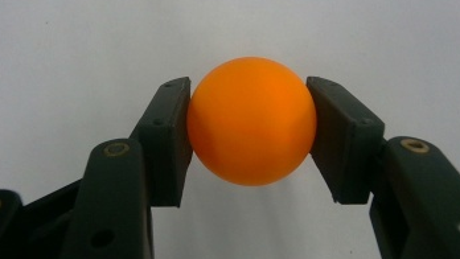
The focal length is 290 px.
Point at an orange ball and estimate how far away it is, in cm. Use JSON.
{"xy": [250, 110], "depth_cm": 8.8}
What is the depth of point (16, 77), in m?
0.16
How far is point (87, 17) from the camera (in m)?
0.16
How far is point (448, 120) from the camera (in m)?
0.15
